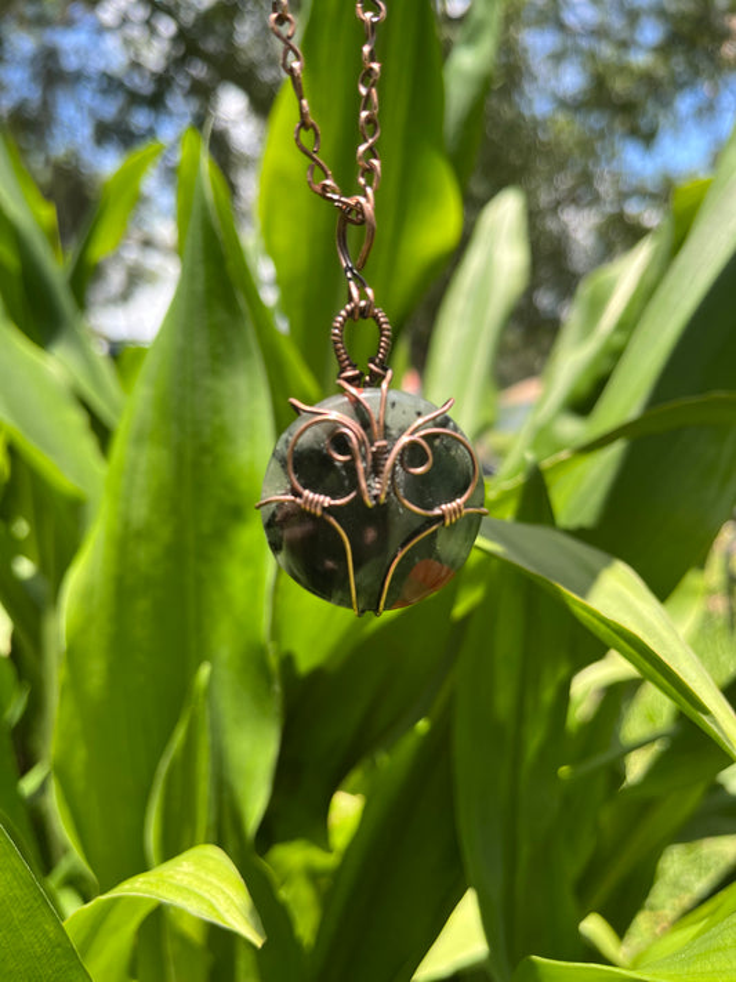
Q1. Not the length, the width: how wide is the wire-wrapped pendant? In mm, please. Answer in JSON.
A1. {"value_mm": 33}

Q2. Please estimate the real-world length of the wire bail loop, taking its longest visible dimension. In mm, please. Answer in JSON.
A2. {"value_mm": 15}

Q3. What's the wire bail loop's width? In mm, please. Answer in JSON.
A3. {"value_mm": 8}

